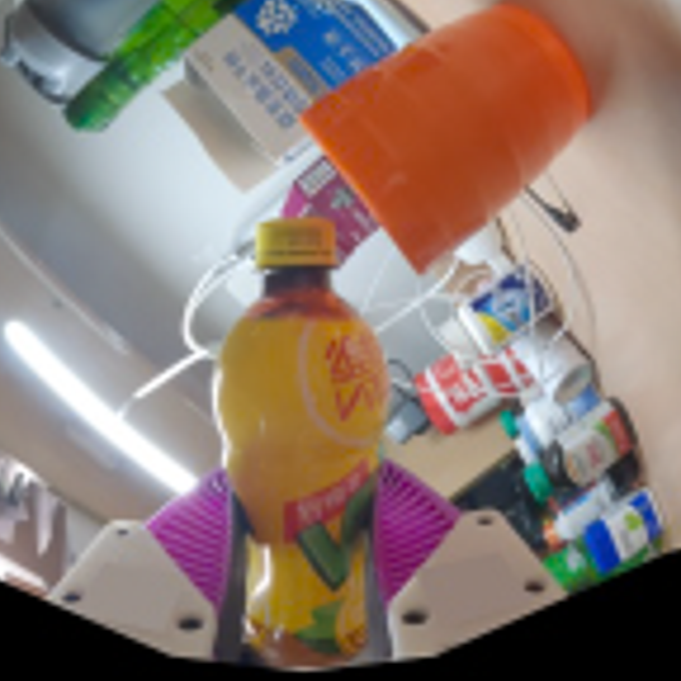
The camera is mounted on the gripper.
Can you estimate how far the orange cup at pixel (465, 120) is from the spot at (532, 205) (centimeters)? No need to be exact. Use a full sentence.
A straight line from the spot at (532, 205) to the orange cup at pixel (465, 120) would be 18 cm long.
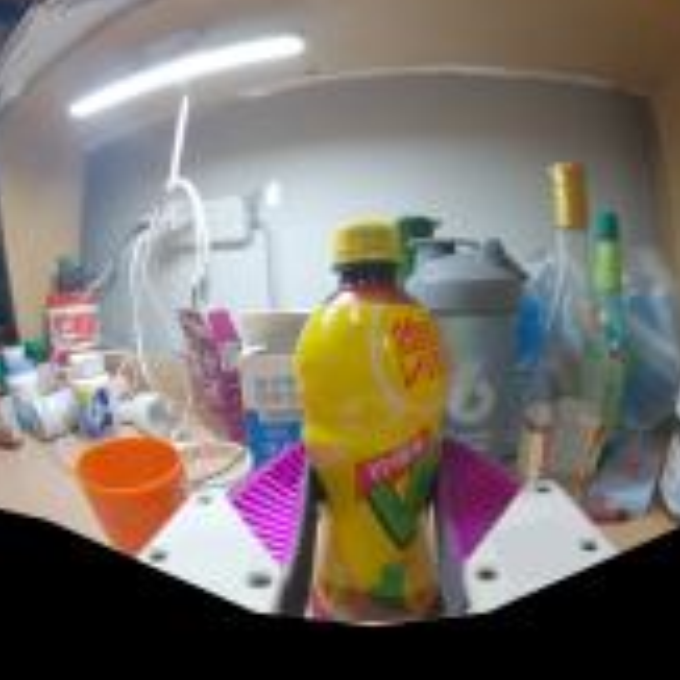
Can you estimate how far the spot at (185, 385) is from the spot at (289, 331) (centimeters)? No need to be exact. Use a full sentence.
A straight line from the spot at (289, 331) to the spot at (185, 385) would be 27 cm long.
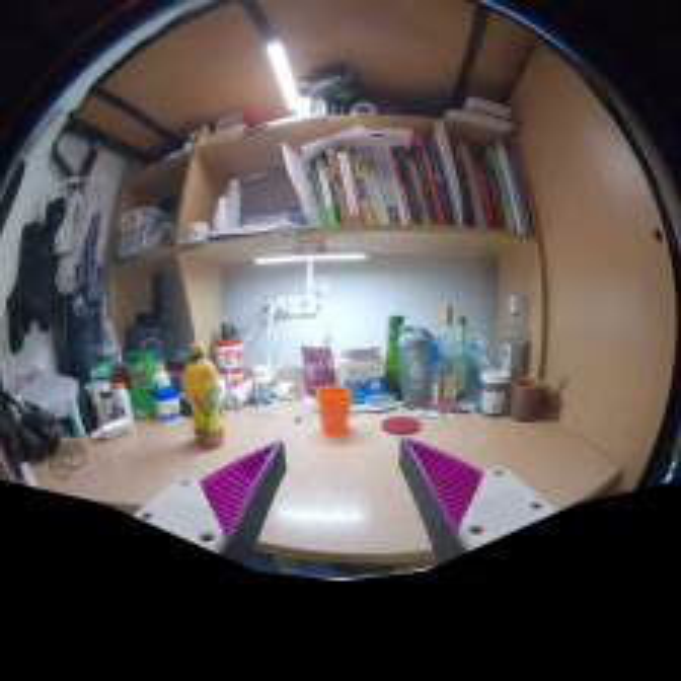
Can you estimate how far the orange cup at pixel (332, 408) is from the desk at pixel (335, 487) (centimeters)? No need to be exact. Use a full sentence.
A straight line from the desk at pixel (335, 487) to the orange cup at pixel (332, 408) would be 20 cm long.
